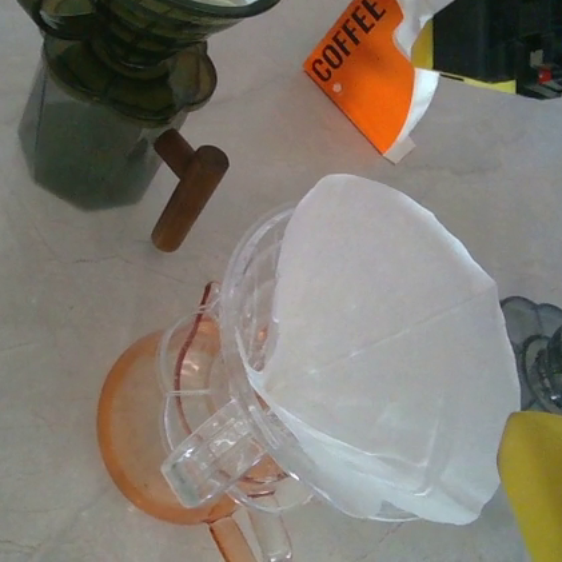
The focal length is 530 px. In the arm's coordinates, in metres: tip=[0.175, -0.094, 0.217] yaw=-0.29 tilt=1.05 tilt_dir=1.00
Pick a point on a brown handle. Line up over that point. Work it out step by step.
Brown handle: pixel (200, 168)
Where the gripper would land: (50, 512)
Error right in the image ≈ 0.036 m
Error up in the image ≈ 0.155 m
Image right, in the arm's axes = (cos(yaw), sin(yaw)) = (cos(-0.29), sin(-0.29)) = (0.958, -0.286)
Image up, in the arm's axes = (-sin(yaw), cos(yaw)) = (0.286, 0.958)
Move = error right × image right + error up × image up = 0.036 × (0.958, -0.286) + 0.155 × (0.286, 0.958) = (0.079, 0.138) m
New position = tip + move = (0.175, -0.094) + (0.079, 0.138) = (0.254, 0.044) m
Distance to move = √(0.079² + 0.138²) = 0.159 m
Lined up already (within 0.02 m)? 0.159 ≥ 0.02, so no
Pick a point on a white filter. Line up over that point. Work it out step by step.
White filter: pixel (390, 381)
Where the gripper would land: (50, 512)
Error right in the image ≈ 0.092 m
Error up in the image ≈ 0.037 m
Image right, in the arm's axes = (cos(yaw), sin(yaw)) = (cos(-0.29), sin(-0.29)) = (0.958, -0.286)
Image up, in the arm's axes = (-sin(yaw), cos(yaw)) = (0.286, 0.958)
Move = error right × image right + error up × image up = 0.092 × (0.958, -0.286) + 0.037 × (0.286, 0.958) = (0.099, 0.009) m
New position = tip + move = (0.175, -0.094) + (0.099, 0.009) = (0.274, -0.085) m
Distance to move = √(0.099² + 0.009²) = 0.099 m
Lined up already (within 0.02 m)? 0.099 ≥ 0.02, so no
